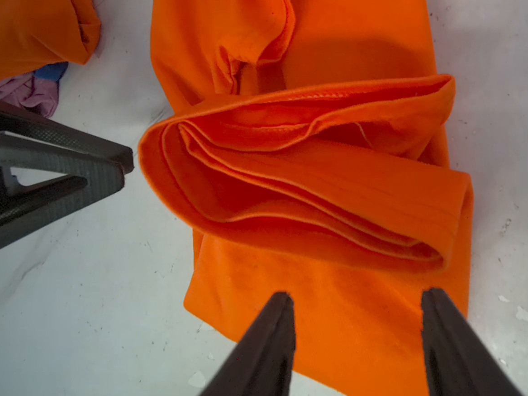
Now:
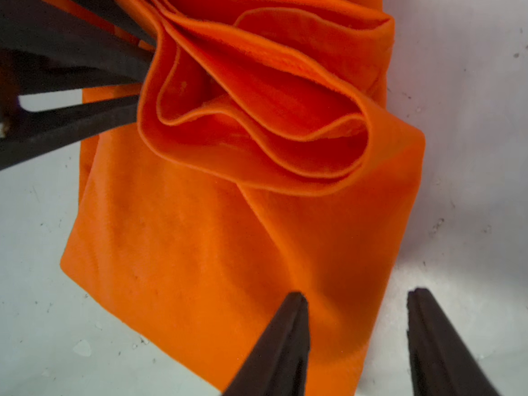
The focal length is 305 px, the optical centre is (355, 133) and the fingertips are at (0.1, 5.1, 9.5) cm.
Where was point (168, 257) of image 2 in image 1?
[285, 289]
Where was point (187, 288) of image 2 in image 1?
[307, 312]
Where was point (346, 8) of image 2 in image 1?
[411, 81]
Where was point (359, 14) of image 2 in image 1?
[423, 82]
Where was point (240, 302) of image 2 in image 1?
[357, 316]
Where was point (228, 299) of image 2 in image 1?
[346, 315]
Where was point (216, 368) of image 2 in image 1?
[341, 376]
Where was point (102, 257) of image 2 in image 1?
[224, 297]
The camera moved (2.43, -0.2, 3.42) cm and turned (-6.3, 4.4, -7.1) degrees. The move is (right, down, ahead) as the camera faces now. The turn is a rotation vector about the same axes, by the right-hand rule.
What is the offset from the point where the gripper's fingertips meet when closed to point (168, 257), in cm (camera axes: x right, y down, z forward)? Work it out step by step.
Match in image 1: (285, 289)
Lens distortion: small
Without the rotation = (285, 289) rotated by (6.3, -4.4, 7.1) degrees = (247, 241)
Parallax in x = 247 - 168 = 79 px
Pixels from centre = 247 - 355 = -108 px
Depth = (focal length * move right - pixels from centre * move ahead) / parallax = (305 * 2.43 - (-108) * 3.42) / 79 = (741.15 - (-369.36)) / 79 = 1110.51 / 79 = 14.1 cm
Right of the camera: about -8.6 cm
Down from the camera: about 5.4 cm
From the fingertips = (right, down, depth) - fingertips = (-8.6, 5.4, 14.1) - (0.1, 5.1, 9.5) = (-8.7, 0.3, 4.6) cm
Between the fingers? no
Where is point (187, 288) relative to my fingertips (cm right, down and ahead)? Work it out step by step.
Match in image 1: (307, 312)
Lens distortion: small
Without the rotation = (307, 312) rotated by (6.3, -4.4, 7.1) degrees = (267, 264)
Parallax in x = 267 - 187 = 80 px
Pixels from centre = 267 - 355 = -88 px
Depth = (focal length * move right - pixels from centre * move ahead) / parallax = (305 * 2.43 - (-88) * 3.42) / 80 = (741.15 - (-300.96)) / 80 = 1042.11 / 80 = 13.0 cm
Right of the camera: about -7.1 cm
Down from the camera: about 6.2 cm
From the fingertips = (right, down, depth) - fingertips = (-7.1, 6.2, 13.0) - (0.1, 5.1, 9.5) = (-7.2, 1.1, 3.5) cm
Between the fingers? no
